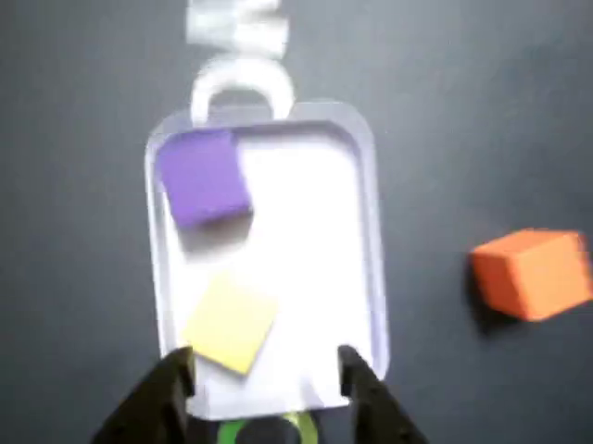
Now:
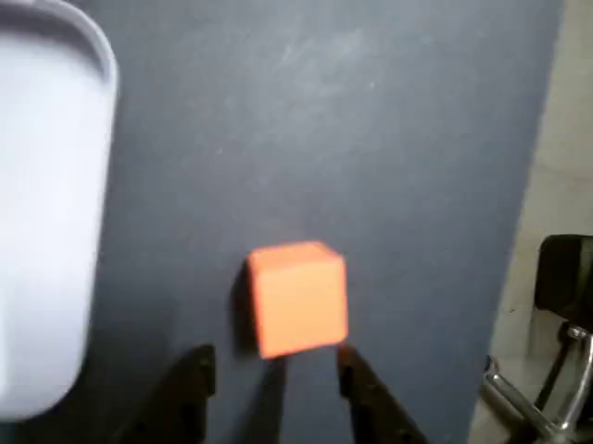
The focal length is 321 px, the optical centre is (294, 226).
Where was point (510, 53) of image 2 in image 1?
out of view
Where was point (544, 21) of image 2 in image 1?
out of view
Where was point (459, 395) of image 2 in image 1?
out of view
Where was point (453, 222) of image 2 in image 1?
out of view
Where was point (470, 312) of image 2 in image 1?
out of view
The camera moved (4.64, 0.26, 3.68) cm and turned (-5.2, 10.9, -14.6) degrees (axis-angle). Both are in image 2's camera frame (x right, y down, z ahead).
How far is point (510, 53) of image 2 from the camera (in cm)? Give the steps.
Same point in image 1: out of view, so can't triangulate
Depth by eye ≈ 10.9 cm
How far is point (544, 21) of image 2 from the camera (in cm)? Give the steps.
Same point in image 1: out of view, so can't triangulate
Depth by eye ≈ 11.0 cm
